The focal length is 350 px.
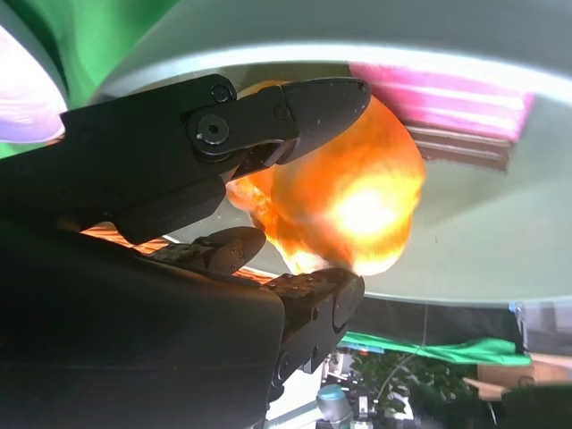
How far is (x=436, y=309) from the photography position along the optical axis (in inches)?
40.77

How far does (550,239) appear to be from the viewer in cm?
15.7

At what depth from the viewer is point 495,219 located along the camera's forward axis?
0.18 m

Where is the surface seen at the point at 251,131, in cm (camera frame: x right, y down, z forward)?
(-0.9, -1.9, 8.1)

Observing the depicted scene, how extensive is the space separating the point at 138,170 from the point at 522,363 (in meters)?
1.36

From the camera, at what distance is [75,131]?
64mm

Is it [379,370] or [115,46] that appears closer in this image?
[115,46]

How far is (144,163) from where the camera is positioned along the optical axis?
0.228ft

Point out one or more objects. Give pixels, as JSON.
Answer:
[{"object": "bread", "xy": [357, 189]}]

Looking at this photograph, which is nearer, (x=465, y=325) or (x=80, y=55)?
(x=80, y=55)

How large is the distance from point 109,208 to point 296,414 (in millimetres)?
1719

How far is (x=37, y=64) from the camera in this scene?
17.8cm

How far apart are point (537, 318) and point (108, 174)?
230.4 centimetres

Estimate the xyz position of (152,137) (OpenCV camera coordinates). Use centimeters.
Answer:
(-2.8, -1.6, 7.1)

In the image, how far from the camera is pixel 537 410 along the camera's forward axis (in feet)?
0.61

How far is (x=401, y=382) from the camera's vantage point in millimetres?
3850

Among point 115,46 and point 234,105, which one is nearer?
point 234,105

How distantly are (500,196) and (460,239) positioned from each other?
3.6cm
